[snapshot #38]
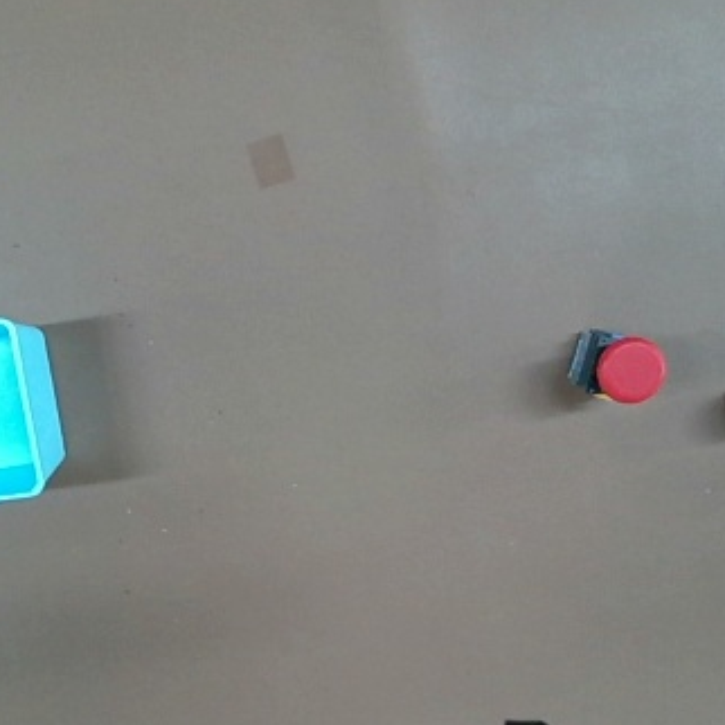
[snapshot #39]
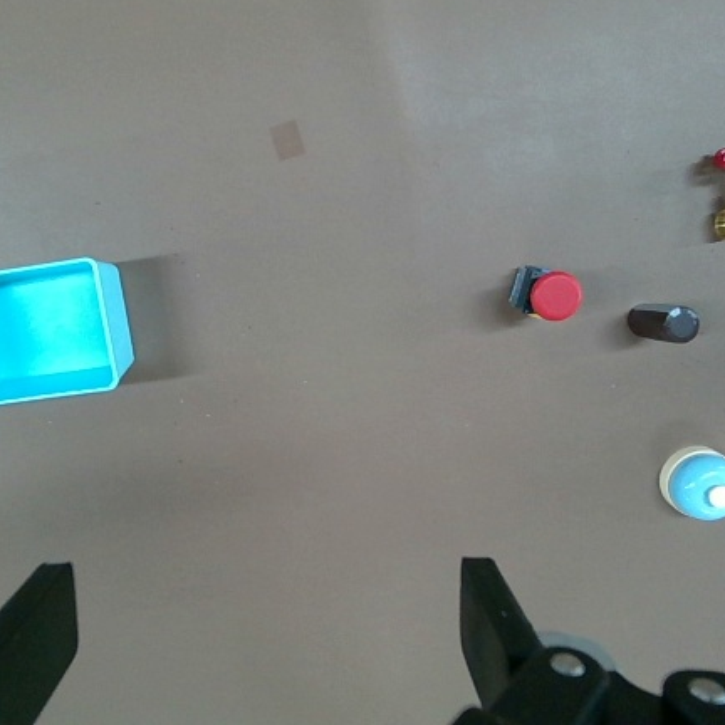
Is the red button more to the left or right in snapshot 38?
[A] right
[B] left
[A]
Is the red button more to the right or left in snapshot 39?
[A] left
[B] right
[B]
